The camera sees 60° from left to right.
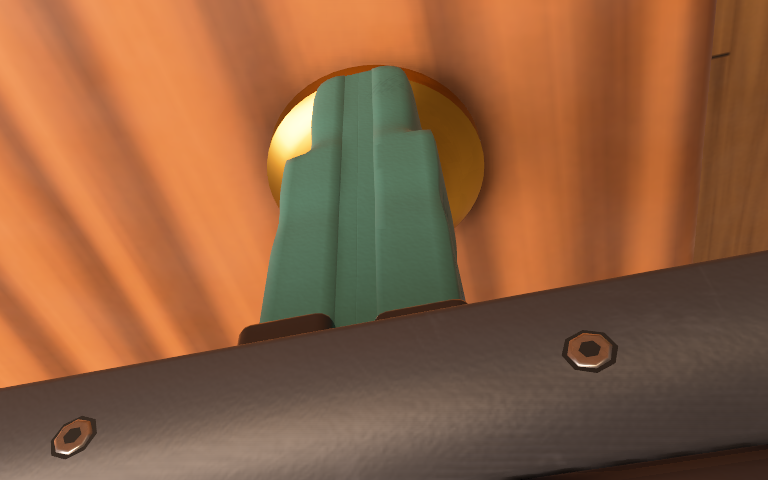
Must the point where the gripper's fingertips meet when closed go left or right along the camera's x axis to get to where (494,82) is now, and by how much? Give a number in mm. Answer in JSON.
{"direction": "right", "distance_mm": 40}

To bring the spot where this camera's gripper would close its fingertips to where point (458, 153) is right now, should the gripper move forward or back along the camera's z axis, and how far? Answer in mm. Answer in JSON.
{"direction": "forward", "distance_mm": 73}

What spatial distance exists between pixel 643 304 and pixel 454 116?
163 millimetres

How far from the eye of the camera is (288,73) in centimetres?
21.8

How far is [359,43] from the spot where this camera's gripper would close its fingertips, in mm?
71

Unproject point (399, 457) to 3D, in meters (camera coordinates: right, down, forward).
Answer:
(0.001, 0.018, 0.056)

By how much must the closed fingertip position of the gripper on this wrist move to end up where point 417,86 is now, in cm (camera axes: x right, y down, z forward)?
(1.4, -2.0, 6.3)

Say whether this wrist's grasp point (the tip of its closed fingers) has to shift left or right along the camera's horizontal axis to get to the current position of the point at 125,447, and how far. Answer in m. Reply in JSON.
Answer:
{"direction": "left", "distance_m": 0.021}

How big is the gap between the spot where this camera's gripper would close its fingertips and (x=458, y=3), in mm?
74

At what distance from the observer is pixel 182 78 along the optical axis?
21.8 cm

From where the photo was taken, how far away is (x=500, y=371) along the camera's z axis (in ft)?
0.198

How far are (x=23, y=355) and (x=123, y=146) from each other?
132mm

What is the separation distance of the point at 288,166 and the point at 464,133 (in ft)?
0.372

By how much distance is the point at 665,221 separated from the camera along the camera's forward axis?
0.262 m

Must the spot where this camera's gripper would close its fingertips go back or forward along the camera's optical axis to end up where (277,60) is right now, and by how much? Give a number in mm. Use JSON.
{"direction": "forward", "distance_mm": 65}

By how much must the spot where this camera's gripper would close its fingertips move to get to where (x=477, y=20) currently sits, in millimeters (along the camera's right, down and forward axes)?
(32, -39, 58)

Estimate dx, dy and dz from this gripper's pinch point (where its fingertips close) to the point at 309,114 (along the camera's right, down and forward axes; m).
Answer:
(-0.021, -0.012, 0.066)

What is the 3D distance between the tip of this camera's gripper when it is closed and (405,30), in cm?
7.1

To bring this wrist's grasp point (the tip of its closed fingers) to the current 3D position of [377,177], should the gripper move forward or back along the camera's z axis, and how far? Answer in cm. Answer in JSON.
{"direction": "back", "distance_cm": 4.0}

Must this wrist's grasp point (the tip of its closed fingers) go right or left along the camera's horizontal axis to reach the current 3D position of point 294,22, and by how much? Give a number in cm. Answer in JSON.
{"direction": "left", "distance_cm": 2.5}
